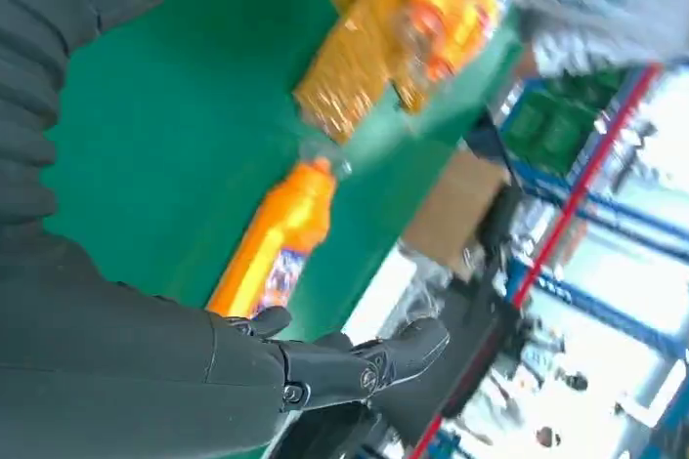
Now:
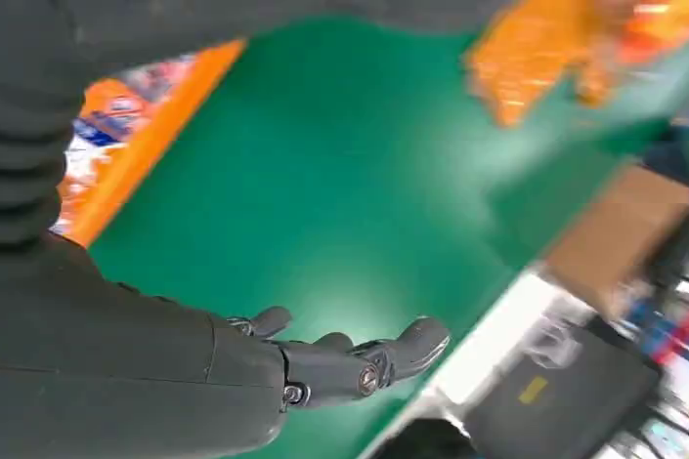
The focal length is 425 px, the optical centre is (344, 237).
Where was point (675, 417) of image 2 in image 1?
[541, 336]
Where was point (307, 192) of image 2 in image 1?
[166, 234]
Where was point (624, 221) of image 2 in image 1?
[458, 198]
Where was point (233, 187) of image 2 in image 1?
[89, 245]
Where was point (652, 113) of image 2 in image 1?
[468, 105]
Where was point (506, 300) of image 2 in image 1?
[377, 278]
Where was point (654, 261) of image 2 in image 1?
[483, 228]
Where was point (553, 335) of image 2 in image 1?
[422, 299]
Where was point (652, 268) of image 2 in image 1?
[483, 234]
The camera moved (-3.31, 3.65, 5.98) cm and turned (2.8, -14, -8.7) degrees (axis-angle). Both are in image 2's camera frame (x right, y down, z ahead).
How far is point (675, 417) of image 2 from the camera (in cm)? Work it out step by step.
In image 1: (541, 336)
Lens distortion: small
Corrected for the turn = (541, 336) rotated by (-2.8, 14, 8.7) degrees = (667, 419)
Shift in x = 667 − 675 = -8 px, too small to triangulate
Depth by eye ≈ 298.6 cm
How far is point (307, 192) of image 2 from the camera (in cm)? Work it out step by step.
In image 1: (166, 234)
Lens distortion: small
Corrected for the turn = (166, 234) rotated by (-2.8, 14, 8.7) degrees = (279, 237)
Shift in y = 237 − 192 = 45 px
Pixels from centre = 237 − 237 = 0 px
Depth = (focal length × move down − pixels from centre × move ahead) ÷ shift = (425 × 3.65 − 0 × 5.98) ÷ 45 = (1551.25 − 0) ÷ 45 = 1551.25 ÷ 45 = 34.5 cm
